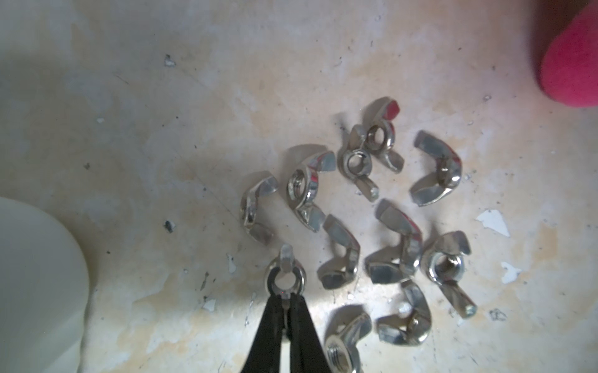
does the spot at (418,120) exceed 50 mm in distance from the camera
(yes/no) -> yes
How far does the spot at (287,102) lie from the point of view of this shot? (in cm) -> 10.8
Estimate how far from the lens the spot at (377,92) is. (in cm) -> 10.9
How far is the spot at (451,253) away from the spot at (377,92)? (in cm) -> 8.3
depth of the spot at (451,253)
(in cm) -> 10.1
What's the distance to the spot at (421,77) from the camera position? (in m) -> 0.108
